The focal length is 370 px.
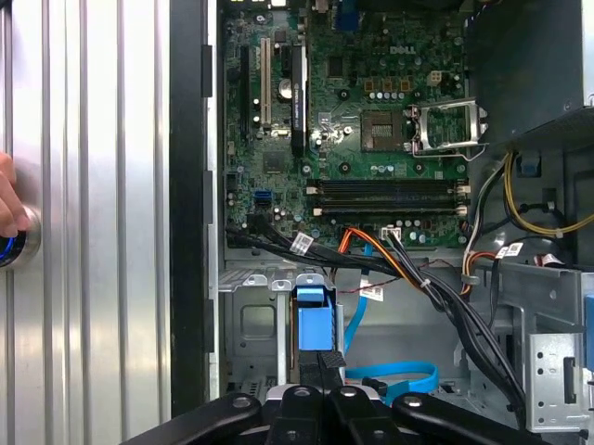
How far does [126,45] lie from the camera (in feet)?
1.287

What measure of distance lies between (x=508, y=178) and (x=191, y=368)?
0.324 meters

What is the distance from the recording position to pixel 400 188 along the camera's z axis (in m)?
0.363

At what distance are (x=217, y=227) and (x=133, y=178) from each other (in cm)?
21.6

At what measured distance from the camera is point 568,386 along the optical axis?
0.739 ft

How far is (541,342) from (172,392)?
22.5cm

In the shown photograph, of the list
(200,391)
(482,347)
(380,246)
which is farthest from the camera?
(380,246)

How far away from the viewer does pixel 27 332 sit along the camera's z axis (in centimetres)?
38.6

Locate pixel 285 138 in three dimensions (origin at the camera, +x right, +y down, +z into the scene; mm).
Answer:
(-9, -89, 372)

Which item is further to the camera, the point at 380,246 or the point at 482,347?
the point at 380,246

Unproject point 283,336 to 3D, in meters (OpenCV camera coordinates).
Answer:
(-0.007, 0.069, 0.232)

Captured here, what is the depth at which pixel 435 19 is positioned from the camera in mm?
375

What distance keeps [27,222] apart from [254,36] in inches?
11.76

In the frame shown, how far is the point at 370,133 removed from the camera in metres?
0.372

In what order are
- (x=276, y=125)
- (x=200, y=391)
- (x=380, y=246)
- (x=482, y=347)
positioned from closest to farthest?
(x=200, y=391) < (x=482, y=347) < (x=380, y=246) < (x=276, y=125)

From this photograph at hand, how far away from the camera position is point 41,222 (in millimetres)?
387

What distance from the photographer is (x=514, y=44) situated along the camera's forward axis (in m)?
0.304

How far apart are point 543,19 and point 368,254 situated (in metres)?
0.223

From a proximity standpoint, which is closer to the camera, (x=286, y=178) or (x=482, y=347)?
(x=482, y=347)

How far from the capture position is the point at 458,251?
380 millimetres

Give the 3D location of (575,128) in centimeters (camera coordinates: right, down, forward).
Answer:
(21.5, -7.5, 27.8)

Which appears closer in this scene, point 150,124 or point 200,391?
point 200,391

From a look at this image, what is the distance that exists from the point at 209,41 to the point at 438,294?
25.9 cm
